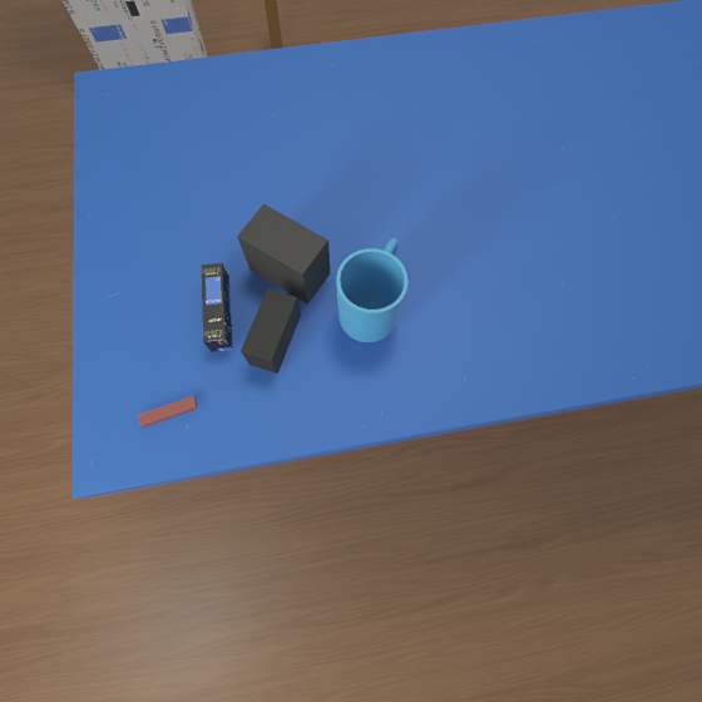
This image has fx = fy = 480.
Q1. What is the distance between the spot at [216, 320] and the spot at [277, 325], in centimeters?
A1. approximately 7.9 cm

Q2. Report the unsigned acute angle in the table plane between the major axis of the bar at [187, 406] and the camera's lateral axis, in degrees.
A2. approximately 20 deg

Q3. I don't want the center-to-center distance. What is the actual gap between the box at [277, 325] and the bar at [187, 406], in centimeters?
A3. approximately 7.6 cm

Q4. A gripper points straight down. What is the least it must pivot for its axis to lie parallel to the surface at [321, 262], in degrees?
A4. approximately 0 deg

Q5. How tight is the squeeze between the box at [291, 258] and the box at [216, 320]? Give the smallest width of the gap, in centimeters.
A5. approximately 2.8 cm

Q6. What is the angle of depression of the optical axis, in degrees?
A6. approximately 71 deg

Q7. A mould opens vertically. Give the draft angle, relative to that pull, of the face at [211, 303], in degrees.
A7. approximately 90 deg

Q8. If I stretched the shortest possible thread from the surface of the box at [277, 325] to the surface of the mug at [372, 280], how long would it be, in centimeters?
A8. approximately 4.7 cm

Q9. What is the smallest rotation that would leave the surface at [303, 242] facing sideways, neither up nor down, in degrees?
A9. approximately 90 deg

